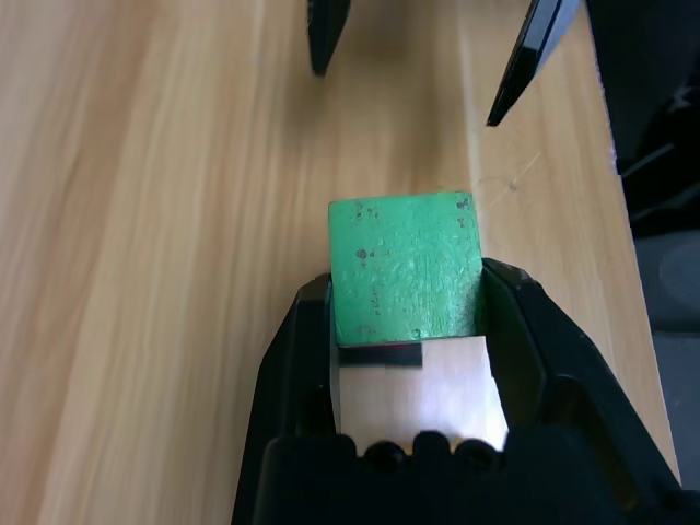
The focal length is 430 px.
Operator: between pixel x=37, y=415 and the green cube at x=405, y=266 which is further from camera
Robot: pixel x=37, y=415
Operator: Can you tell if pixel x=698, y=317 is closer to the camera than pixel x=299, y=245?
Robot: no
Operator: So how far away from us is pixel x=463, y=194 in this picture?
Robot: 12.3 centimeters
